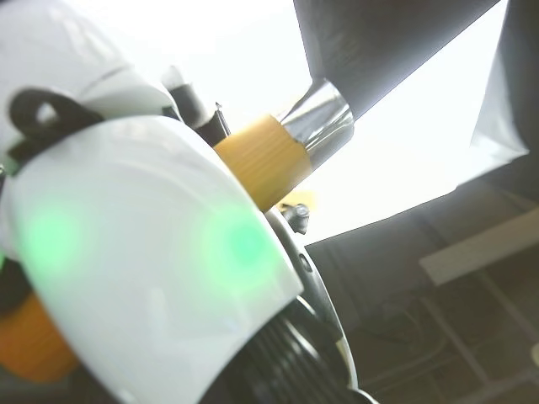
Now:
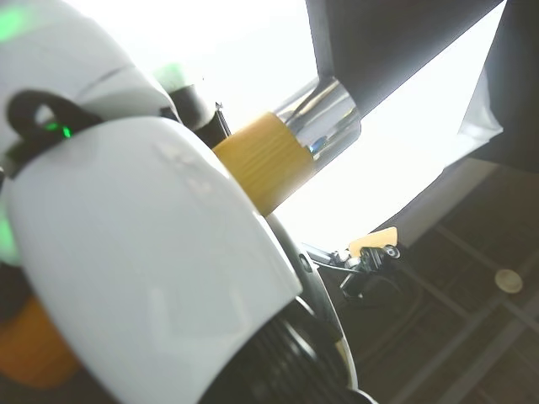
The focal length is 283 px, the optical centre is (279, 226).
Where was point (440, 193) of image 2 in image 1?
[495, 239]
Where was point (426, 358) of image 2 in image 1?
out of view
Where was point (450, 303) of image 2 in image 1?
[475, 363]
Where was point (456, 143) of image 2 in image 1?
[469, 158]
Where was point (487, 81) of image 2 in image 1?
[505, 91]
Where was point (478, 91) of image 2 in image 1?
[493, 100]
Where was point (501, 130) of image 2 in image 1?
[526, 151]
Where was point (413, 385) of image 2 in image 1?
out of view
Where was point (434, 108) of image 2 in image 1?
[429, 106]
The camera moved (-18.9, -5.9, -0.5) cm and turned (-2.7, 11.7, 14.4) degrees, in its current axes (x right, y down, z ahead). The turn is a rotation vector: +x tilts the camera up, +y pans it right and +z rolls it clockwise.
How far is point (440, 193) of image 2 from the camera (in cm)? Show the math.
In image 1: (495, 239)
Lens distortion: too large to triangulate
Estimated depth ≈ 198.4 cm
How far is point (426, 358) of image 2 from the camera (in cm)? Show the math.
In image 1: out of view, so can't triangulate
Estimated depth ≈ 170.1 cm
